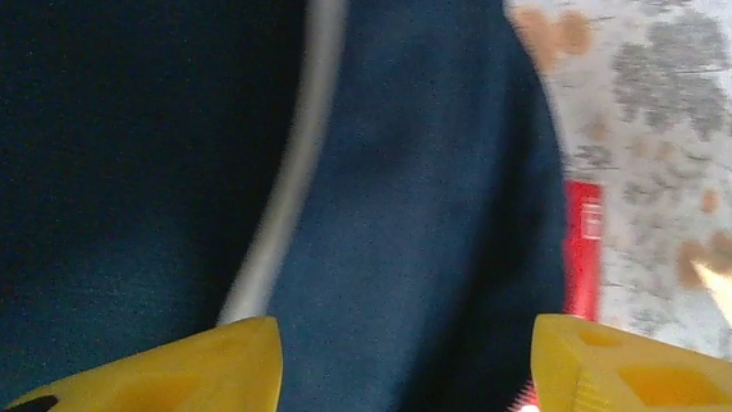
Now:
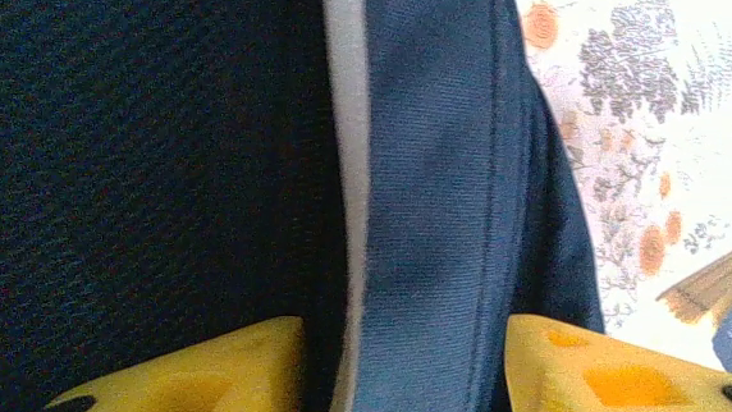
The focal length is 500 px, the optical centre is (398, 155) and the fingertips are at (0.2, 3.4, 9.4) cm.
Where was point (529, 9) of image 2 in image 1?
[560, 18]
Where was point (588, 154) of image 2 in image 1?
[617, 156]
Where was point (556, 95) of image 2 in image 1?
[583, 98]
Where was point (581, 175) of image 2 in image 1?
[609, 176]
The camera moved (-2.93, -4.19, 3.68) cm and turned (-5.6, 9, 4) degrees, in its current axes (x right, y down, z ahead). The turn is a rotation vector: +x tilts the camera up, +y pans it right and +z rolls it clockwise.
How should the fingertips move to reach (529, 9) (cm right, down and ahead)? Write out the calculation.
Match in image 1: (560, 18)
Lens distortion: small
With the camera's turn undone = (560, 18) rotated by (5.6, -9, -4) degrees = (469, -38)
Parallax in x = 469 - 529 = -60 px
Pixels from centre = 469 - 398 = 71 px
Depth = (focal length × move right - pixels from centre × move ahead) / parallax = (500 × (-2.93) - 71 × 3.68) / (-60) = (-1465 - 261.28) / (-60) = -1726.28 / (-60) = 28.8 cm
Right of the camera = (x - centre x) × depth / focal length = (529 - 398) × 28.8 / 500 = 7.5 cm
Down from the camera = (y - centre y) × depth / focal length = (9 - 155) × 28.8 / 500 = -8.4 cm
Offset = (right, down, depth) - fingertips = (7.5, -8.4, 28.8) - (0.2, 3.4, 9.4) = (7.3, -11.8, 19.4) cm
Between the fingers? no
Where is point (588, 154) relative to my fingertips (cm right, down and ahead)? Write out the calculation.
Match in image 1: (617, 156)
Lens distortion: small
With the camera's turn undone = (617, 156) rotated by (5.6, -9, -4) degrees = (528, 96)
Parallax in x = 528 - 588 = -60 px
Pixels from centre = 528 - 398 = 130 px
Depth = (focal length × move right - pixels from centre × move ahead) / parallax = (500 × (-2.93) - 130 × 3.68) / (-60) = (-1465 - 478.4) / (-60) = -1943.4 / (-60) = 32.4 cm
Right of the camera = (x - centre x) × depth / focal length = (588 - 398) × 32.4 / 500 = 12.3 cm
Down from the camera = (y - centre y) × depth / focal length = (154 - 155) × 32.4 / 500 = -0.1 cm
Offset = (right, down, depth) - fingertips = (12.3, -0.1, 32.4) - (0.2, 3.4, 9.4) = (12.1, -3.5, 23.0) cm
Between the fingers? no
